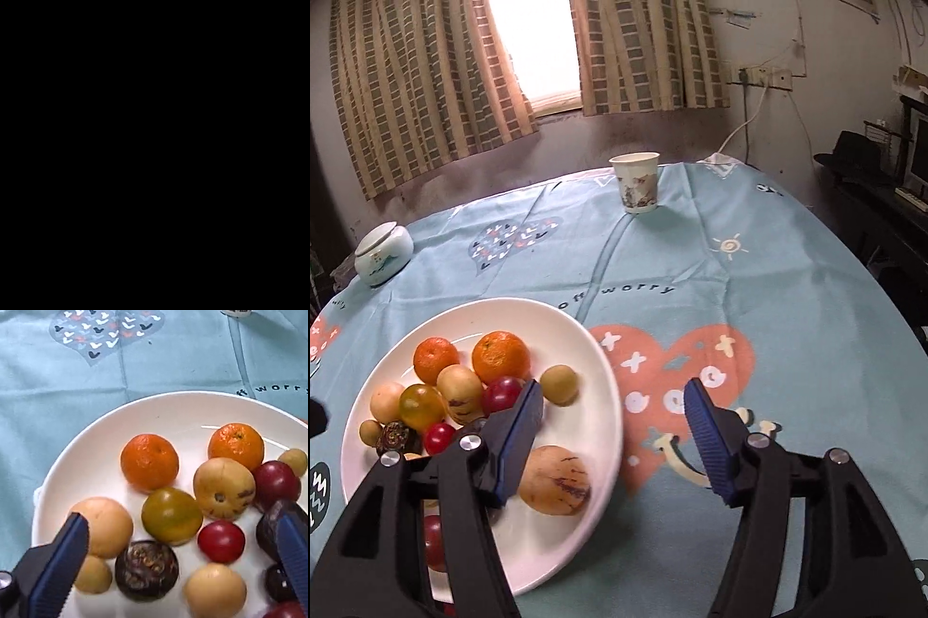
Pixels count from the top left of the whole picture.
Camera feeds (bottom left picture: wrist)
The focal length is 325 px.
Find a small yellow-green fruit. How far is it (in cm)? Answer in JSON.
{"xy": [293, 460], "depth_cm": 25.0}
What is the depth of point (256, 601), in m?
0.198
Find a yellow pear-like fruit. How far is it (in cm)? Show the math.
Pixel: (224, 488)
Edge pixels: (192, 485), (254, 492)
Size in pixels = sqrt((254 - 192)^2 + (492 - 485)^2) = 62 px
True size ≈ 4.4 cm
Distance from the camera = focal length * true size / size in pixels = 325 * 4.4 / 62 = 23.1 cm
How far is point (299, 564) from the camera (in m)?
0.095
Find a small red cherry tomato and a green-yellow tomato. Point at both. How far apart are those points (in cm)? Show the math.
Small red cherry tomato: at (220, 541), depth ≈ 20.3 cm
Green-yellow tomato: at (172, 517), depth ≈ 20.3 cm
Gap across the image ≈ 3.6 cm
Depth gap = 20.3 - 20.3 = 0.0 cm
Total distance = sqrt(gap across the image^2 + depth gap^2) = sqrt(3.6^2 + 0.0^2) = 3.6 cm
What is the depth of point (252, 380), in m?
0.372
